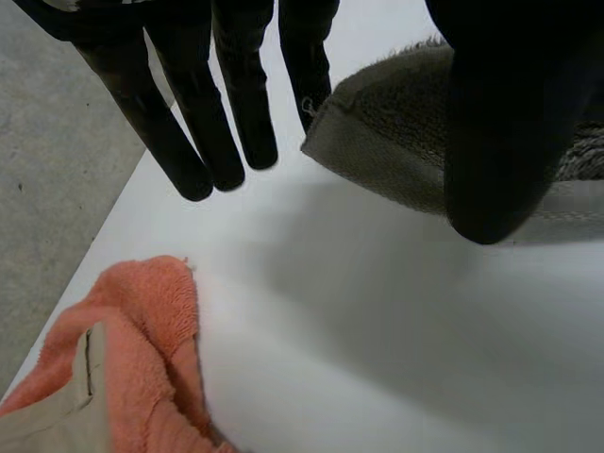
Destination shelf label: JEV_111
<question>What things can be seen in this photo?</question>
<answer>Gripper fingers, two pieces of cloth, a smooth flat surface and a patch of speckled ground.</answer>
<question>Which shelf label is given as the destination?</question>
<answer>JEV_111</answer>
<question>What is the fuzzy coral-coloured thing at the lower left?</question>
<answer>A towel or cloth</answer>
<question>Is the separation between the beige cloth at column 46, row 419 and the camera under 100 millimetres?</question>
<answer>no</answer>
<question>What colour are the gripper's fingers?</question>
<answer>Black</answer>
